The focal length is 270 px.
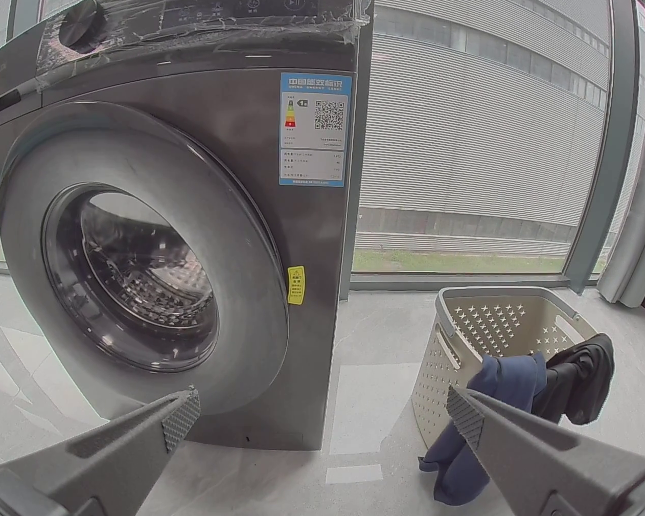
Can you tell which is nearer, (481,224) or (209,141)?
(209,141)

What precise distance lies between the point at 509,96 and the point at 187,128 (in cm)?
130.5

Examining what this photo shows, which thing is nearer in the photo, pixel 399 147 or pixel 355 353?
pixel 355 353

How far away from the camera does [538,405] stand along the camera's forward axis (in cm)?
38.3

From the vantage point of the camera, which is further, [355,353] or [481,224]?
[481,224]

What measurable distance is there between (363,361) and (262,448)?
16.41 inches

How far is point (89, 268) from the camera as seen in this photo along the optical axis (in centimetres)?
38.8

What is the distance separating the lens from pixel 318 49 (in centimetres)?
20.5

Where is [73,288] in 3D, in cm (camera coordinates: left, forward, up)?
(42.0, 34.2, -5.2)

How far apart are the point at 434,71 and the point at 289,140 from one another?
99.5 centimetres

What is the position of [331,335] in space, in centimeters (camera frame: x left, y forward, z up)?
(-1.3, 36.4, -10.8)

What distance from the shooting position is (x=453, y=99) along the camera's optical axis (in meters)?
0.921

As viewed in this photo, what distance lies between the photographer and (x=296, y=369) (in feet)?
1.297

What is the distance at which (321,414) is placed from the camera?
0.461 m

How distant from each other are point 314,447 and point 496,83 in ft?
4.733

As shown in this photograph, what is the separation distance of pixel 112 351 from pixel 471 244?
142.5 cm

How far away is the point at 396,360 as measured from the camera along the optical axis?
0.830 meters

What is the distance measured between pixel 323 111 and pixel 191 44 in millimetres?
144

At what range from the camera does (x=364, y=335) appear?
939 millimetres

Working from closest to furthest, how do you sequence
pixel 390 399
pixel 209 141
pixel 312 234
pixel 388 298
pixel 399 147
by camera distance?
1. pixel 209 141
2. pixel 312 234
3. pixel 390 399
4. pixel 399 147
5. pixel 388 298

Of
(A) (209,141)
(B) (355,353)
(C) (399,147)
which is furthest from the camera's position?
(C) (399,147)

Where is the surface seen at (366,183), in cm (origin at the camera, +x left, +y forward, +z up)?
(-18.0, 106.7, 30.5)

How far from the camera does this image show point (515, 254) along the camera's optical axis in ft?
4.195
